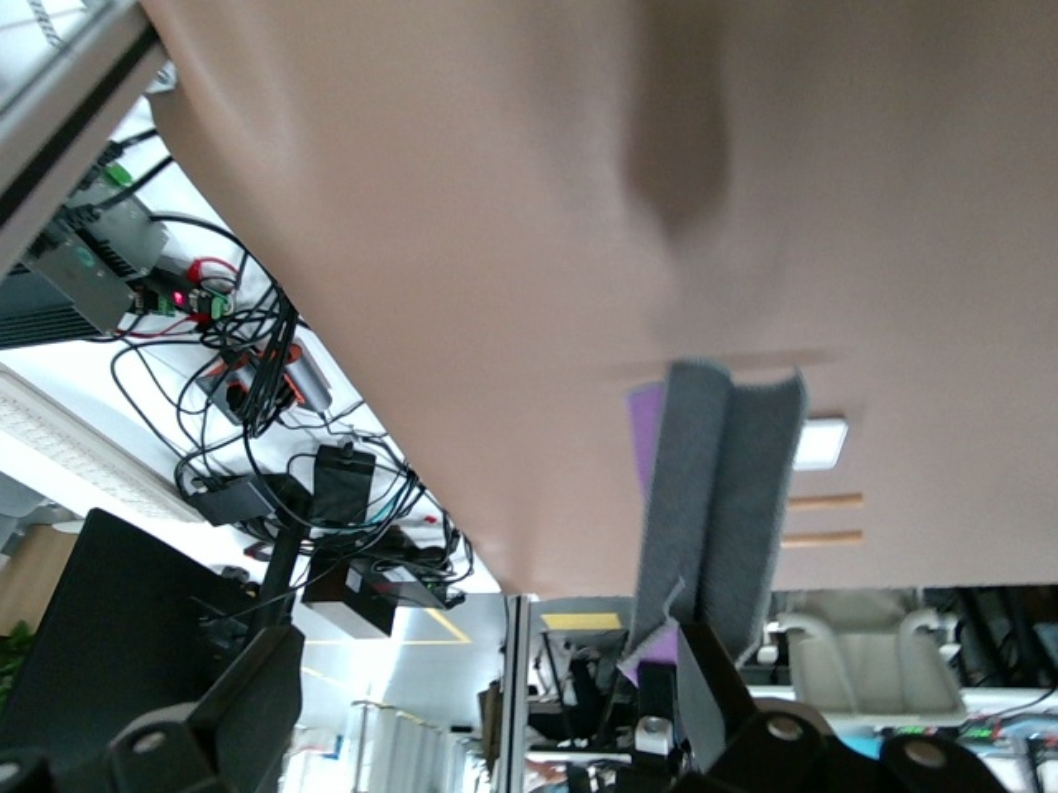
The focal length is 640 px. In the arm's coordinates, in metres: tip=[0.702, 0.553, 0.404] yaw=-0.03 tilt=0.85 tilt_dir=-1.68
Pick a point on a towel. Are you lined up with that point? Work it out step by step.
Towel: pixel (719, 496)
Going straight down, the gripper lands: above the picture
Offset right in the picture ≈ 0.090 m
Offset up in the picture ≈ -0.098 m
Picture right, in the arm's axes = (cos(yaw), sin(yaw)) = (cos(-0.03), sin(-0.03)) = (1.000, -0.030)
Picture up, in the arm's axes = (-sin(yaw), cos(yaw)) = (0.030, 1.000)
Move = offset right × picture right + offset up × picture up = 0.090 × (1.000, -0.030) + (-0.098) × (0.030, 1.000) = (0.087, -0.101) m
Target = tip + move = (0.702, 0.553) + (0.087, -0.101) = (0.789, 0.452) m
Length of the move = √(0.087² + (-0.101)²) = 0.133 m
Lined up (within 0.02 m)? 0.133 ≥ 0.02, so no
